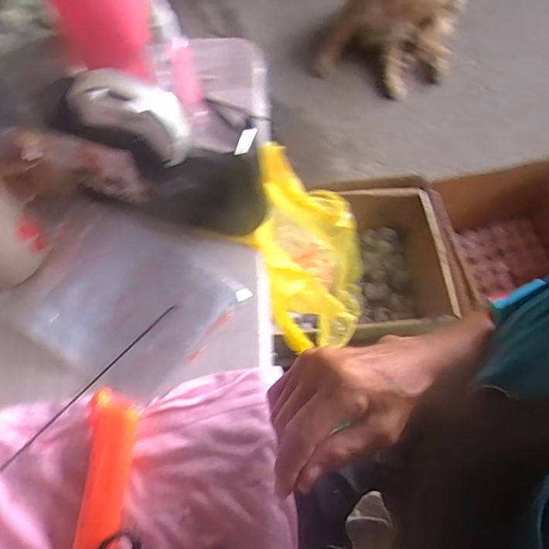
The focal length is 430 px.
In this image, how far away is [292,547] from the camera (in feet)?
1.03

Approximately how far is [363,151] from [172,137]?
1.07 meters

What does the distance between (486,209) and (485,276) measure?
16.2 centimetres

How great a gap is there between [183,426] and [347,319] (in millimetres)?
229

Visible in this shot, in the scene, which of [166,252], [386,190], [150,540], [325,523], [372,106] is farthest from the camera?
[372,106]

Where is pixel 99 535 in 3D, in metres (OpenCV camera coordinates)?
(-0.116, 0.173, 0.286)

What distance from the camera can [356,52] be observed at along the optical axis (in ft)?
4.64

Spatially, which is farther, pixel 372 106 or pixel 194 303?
pixel 372 106

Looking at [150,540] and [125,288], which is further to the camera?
[125,288]

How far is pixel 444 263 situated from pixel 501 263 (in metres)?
0.38

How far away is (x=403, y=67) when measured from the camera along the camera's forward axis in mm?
1401

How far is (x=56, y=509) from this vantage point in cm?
31.0

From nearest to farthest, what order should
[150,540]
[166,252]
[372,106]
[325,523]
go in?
1. [150,540]
2. [166,252]
3. [325,523]
4. [372,106]

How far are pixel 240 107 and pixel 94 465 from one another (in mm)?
367

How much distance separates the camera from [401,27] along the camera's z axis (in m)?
1.32

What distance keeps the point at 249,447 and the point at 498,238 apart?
0.98 meters

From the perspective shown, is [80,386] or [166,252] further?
[166,252]

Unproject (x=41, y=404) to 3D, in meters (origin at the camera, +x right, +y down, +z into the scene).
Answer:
(-0.187, 0.104, 0.345)

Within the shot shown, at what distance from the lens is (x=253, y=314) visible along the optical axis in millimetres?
375

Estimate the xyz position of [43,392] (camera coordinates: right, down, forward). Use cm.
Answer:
(-18.7, 9.6, 34.9)

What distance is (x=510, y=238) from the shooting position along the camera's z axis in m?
1.08

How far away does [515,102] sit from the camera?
129.3cm

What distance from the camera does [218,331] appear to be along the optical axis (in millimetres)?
365
